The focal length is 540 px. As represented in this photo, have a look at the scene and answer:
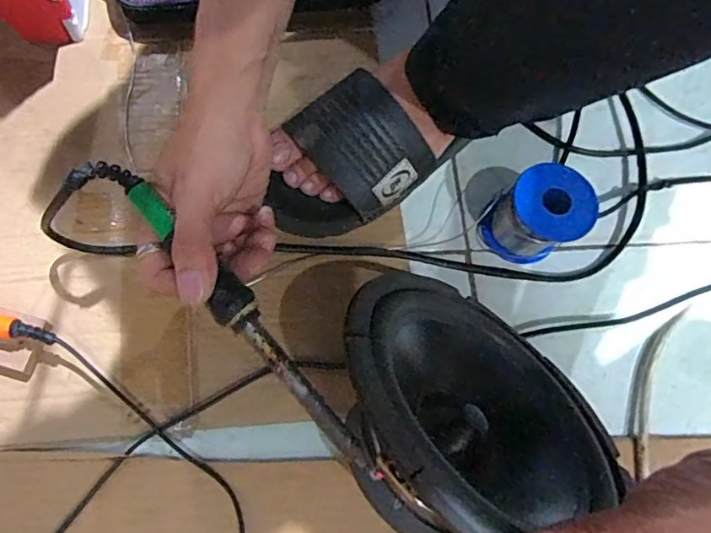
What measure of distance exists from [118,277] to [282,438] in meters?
0.18

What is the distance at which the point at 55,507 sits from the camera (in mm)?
361

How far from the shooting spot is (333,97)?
0.42 metres

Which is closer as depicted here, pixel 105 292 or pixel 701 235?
pixel 105 292

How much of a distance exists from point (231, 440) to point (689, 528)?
27.4cm

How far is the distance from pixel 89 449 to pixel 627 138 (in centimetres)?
53.5

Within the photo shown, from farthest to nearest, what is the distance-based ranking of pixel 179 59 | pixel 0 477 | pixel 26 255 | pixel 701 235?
pixel 701 235 > pixel 179 59 > pixel 26 255 > pixel 0 477

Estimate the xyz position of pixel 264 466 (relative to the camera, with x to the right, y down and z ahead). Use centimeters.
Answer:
(-7.0, 15.0, 40.3)

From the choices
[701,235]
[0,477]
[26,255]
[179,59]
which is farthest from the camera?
[701,235]

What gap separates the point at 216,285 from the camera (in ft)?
0.97

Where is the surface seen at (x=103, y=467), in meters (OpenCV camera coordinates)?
(-0.186, 0.148, 0.376)

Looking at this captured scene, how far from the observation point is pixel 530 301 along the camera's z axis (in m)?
0.49

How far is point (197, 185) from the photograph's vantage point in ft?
0.95

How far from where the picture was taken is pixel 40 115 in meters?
0.44

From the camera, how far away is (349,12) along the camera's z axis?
52.1 centimetres

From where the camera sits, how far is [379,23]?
0.53 metres

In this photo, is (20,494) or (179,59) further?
(179,59)

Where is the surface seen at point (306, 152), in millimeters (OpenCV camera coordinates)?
(-42, -92, 430)

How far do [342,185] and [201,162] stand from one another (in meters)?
0.15

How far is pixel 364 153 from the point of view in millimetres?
428

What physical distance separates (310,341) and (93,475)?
191 millimetres

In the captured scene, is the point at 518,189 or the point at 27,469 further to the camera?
the point at 518,189

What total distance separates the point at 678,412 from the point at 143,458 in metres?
0.42
